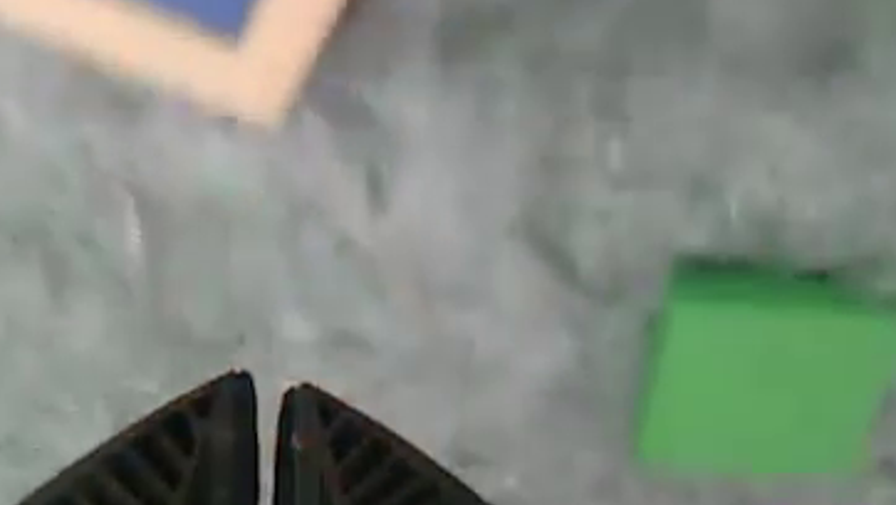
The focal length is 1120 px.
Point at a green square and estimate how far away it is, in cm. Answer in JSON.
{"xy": [775, 365], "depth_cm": 17.4}
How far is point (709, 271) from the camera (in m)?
0.174
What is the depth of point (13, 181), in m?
0.174
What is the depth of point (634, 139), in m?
0.162
